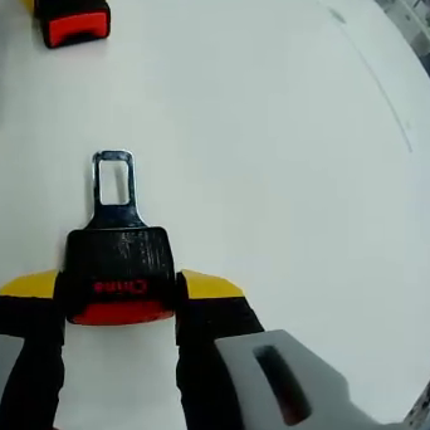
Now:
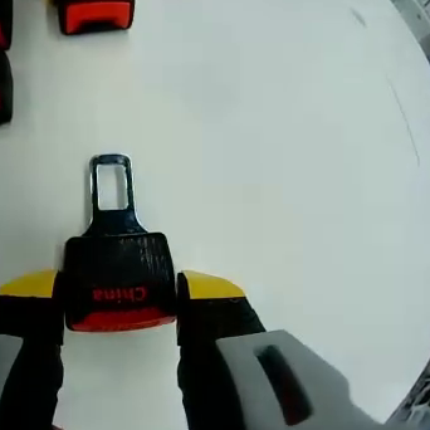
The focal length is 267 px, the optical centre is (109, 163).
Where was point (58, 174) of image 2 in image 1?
[30, 165]
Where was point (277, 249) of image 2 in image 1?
[262, 238]
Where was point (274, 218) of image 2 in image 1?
[256, 205]
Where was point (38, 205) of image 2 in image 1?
[11, 194]
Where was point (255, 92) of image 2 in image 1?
[229, 85]
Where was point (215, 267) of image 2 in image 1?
[193, 256]
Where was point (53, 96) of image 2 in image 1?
[29, 96]
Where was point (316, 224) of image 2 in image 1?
[304, 212]
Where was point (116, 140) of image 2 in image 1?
[86, 132]
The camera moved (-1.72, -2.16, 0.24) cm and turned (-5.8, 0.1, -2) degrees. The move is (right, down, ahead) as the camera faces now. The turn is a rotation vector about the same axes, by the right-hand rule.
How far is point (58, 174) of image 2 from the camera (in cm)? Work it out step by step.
Match in image 1: (30, 165)
Lens distortion: small
Corrected for the turn = (30, 165) rotated by (5.8, -0.1, 2) degrees = (30, 135)
Disparity in y = 135 - 174 = -39 px
Pixels from centre = 135 - 163 = -28 px
Depth = (focal length * move down - pixels from centre * move ahead) / disparity = (267 * (-2.16) - (-28) * 0.24) / (-39) = (-576.72 - (-6.72)) / (-39) = -570 / (-39) = 14.6 cm
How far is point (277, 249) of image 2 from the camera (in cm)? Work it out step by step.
Match in image 1: (262, 238)
Lens distortion: too large to triangulate
Estimated depth: about 14.4 cm
